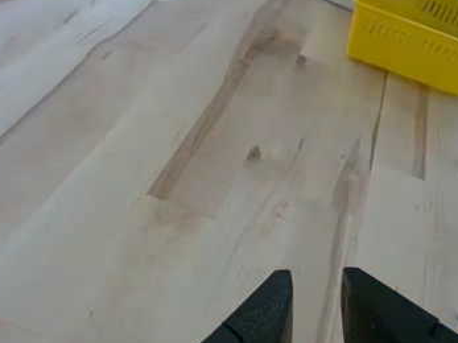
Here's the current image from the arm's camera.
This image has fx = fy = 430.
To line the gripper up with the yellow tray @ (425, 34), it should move 12.1 centimeters to the right and 7.4 centimeters up.
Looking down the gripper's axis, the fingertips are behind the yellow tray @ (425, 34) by 31.7 centimeters.
